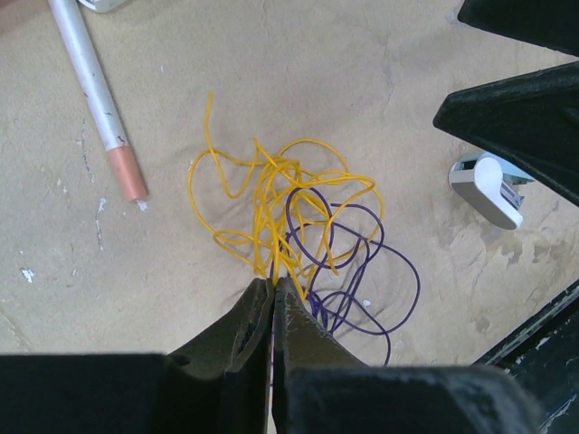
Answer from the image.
More than 0.2 metres between the camera and the spot at 326,311? Write 1 for yes and 0 for no.
1
I'm trying to tell which is farther from the camera, the spot at 116,344 or the spot at 356,406.
The spot at 116,344
I need to know if the spot at 420,315 is closer than 0.49 metres to the camera. Write 1 for yes and 0 for no.
1
Estimate depth: the spot at 55,171. (Unit: m)
About 0.218 metres
